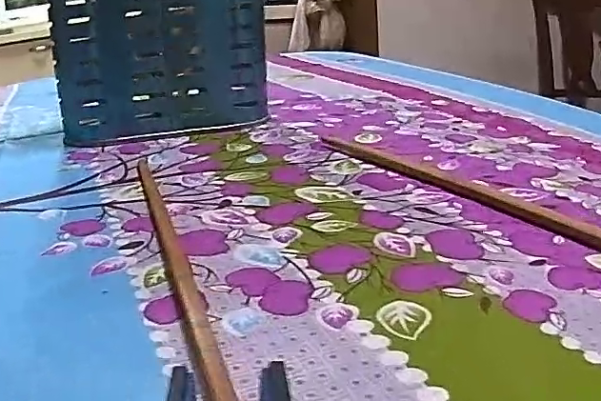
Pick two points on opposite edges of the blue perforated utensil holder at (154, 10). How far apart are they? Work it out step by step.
True span ≈ 14.0 cm
Edge pixels: (53, 42), (263, 20)
Span in pixels = √((263 - 53)² + (42 - 20)²) = 211 px
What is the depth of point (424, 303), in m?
0.171
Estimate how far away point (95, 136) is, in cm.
38.1
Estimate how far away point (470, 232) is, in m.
0.215
